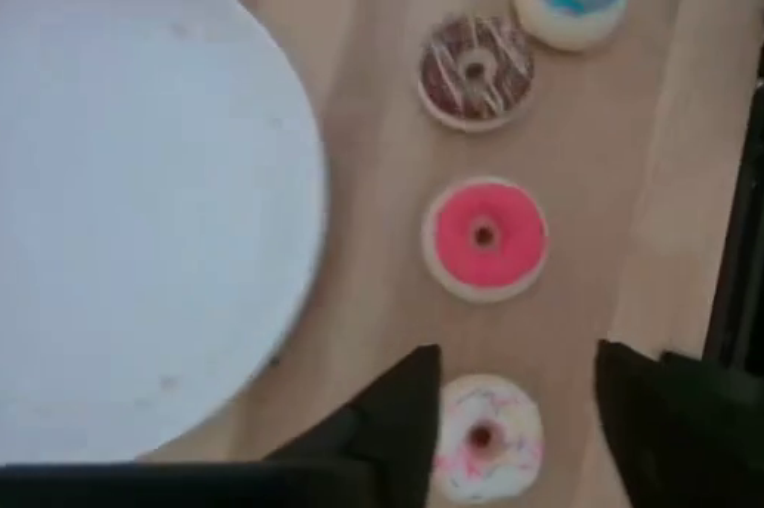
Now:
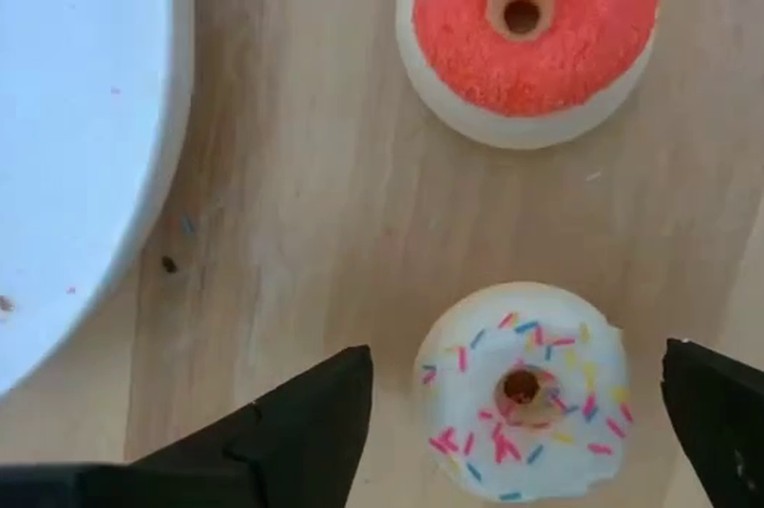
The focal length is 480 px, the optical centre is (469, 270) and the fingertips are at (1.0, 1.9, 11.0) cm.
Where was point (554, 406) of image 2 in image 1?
[500, 444]
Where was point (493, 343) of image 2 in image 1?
[468, 402]
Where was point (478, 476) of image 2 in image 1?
[456, 485]
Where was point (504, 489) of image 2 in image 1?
[472, 493]
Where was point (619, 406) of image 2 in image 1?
[535, 441]
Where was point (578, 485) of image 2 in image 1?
[514, 489]
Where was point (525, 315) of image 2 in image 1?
[484, 388]
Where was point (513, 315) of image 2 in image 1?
[478, 388]
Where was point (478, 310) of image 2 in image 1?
[460, 386]
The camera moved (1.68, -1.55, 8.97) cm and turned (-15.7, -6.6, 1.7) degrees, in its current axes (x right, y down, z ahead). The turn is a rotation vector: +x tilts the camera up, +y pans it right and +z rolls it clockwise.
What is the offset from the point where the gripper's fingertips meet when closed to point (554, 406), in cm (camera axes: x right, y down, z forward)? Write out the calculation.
Match in image 1: (500, 444)
Lens distortion: small
Corrected for the turn = (500, 444) rotated by (15.7, 6.6, -1.7) degrees = (556, 305)
Parallax in y = 305 − 406 = -101 px
Pixels from centre = 305 − 270 = 35 px
Depth = (focal length × move down − pixels from centre × move ahead) / parallax = (480 × (-1.55) − 35 × 8.97) / (-101) = (-744 − 313.95) / (-101) = -1057.95 / (-101) = 10.5 cm
Right of the camera = (x − centre x) × depth / focal length = (554 − 469) × 10.5 / 480 = 1.9 cm
Down from the camera = (y − centre y) × depth / focal length = (406 − 270) × 10.5 / 480 = 3.0 cm
From the fingertips = (right, down, depth) − fingertips = (1.9, 3.0, 10.5) − (1.0, 1.9, 11.0) = (0.9, 1.1, -0.5) cm
Between the fingers? yes
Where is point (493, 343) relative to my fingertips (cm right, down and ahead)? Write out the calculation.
Match in image 1: (468, 402)
Lens distortion: small
Corrected for the turn = (468, 402) rotated by (15.7, 6.6, -1.7) degrees = (525, 267)
Parallax in y = 267 − 343 = -76 px
Pixels from centre = 267 − 270 = -3 px
Depth = (focal length × move down − pixels from centre × move ahead) / parallax = (480 × (-1.55) − (-3) × 8.97) / (-76) = (-744 − (-26.91)) / (-76) = -717.09 / (-76) = 9.4 cm
Right of the camera = (x − centre x) × depth / focal length = (493 − 469) × 9.4 / 480 = 0.5 cm
Down from the camera = (y − centre y) × depth / focal length = (343 − 270) × 9.4 / 480 = 1.4 cm
From the fingertips = (right, down, depth) − fingertips = (0.5, 1.4, 9.4) − (1.0, 1.9, 11.0) = (-0.5, -0.5, -1.6) cm
Between the fingers? yes
